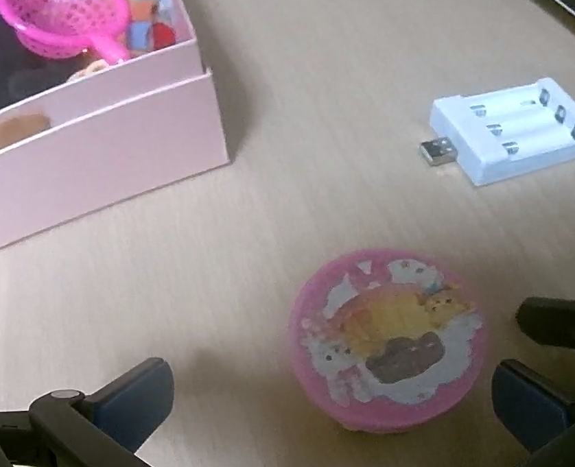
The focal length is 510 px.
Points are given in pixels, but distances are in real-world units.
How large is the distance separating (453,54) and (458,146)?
0.323 feet

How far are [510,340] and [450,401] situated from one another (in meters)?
0.070

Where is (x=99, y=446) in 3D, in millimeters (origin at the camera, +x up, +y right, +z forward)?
(-36, -33, 77)

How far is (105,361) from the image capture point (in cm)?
18.3

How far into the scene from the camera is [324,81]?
0.278 meters

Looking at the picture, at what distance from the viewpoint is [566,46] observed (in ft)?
0.966

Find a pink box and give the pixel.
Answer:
[55,171]

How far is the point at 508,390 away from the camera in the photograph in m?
0.118

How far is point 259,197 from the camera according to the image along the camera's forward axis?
22.7cm

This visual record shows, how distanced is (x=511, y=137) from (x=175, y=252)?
165 mm

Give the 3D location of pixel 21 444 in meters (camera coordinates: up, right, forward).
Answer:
(-0.041, -0.053, 0.084)

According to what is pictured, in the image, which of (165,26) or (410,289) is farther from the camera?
(165,26)

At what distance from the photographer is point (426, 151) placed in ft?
0.754

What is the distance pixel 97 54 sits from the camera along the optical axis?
0.261m

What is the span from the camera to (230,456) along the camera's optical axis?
6.24 inches

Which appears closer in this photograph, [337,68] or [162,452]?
[162,452]

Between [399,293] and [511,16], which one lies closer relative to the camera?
[399,293]

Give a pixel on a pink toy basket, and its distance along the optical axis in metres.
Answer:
(62, 10), 0.279 metres

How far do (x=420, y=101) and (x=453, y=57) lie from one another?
0.054m
